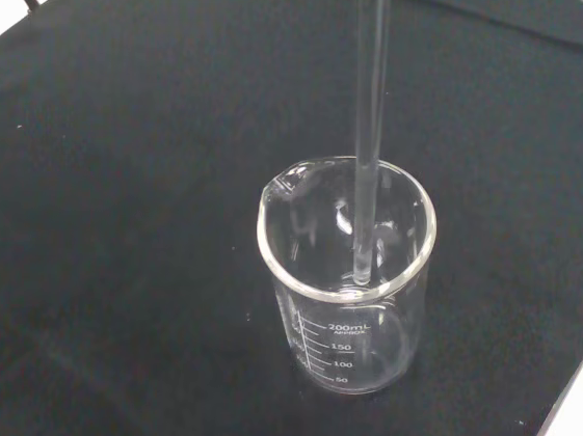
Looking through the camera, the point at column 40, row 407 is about 31.1 cm away.
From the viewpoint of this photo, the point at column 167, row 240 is 36.8 cm away.
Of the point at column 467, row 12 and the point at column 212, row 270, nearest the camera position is the point at column 212, row 270.
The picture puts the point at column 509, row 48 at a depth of 44.5 cm.
